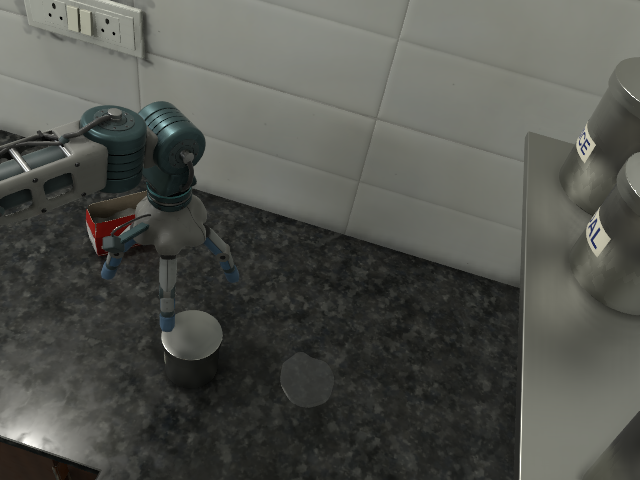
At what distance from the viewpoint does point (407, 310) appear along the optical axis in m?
1.16

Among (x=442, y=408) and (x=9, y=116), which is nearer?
(x=442, y=408)

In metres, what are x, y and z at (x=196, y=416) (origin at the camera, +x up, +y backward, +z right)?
(-0.276, -0.943, -0.193)

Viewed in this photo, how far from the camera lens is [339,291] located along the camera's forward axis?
1.16 m

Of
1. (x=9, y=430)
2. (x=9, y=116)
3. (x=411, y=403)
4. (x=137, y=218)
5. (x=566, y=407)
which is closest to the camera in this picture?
(x=566, y=407)

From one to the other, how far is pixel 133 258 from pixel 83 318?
0.15 metres

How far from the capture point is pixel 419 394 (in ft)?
3.39

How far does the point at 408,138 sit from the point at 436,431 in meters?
0.50

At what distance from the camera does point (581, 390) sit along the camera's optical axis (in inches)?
18.97

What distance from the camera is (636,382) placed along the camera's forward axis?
49.6 centimetres

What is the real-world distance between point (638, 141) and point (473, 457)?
0.60 metres

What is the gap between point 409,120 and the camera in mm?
1041

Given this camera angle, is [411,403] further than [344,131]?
No

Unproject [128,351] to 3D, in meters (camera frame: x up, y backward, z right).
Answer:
(-0.185, -1.001, -0.318)

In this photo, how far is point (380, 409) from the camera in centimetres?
100.2

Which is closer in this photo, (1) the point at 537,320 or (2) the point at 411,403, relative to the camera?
(1) the point at 537,320

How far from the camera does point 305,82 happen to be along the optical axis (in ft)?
3.42

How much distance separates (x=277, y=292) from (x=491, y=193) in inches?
17.13

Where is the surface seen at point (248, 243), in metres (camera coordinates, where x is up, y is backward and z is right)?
(-0.007, -1.208, -0.143)

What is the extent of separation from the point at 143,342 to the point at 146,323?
3.9 centimetres

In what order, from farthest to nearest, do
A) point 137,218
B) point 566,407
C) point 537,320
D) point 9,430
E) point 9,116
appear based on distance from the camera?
point 9,116 > point 9,430 > point 137,218 > point 537,320 > point 566,407

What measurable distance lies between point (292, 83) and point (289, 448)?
606mm

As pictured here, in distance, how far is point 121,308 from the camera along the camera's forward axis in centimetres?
105.6
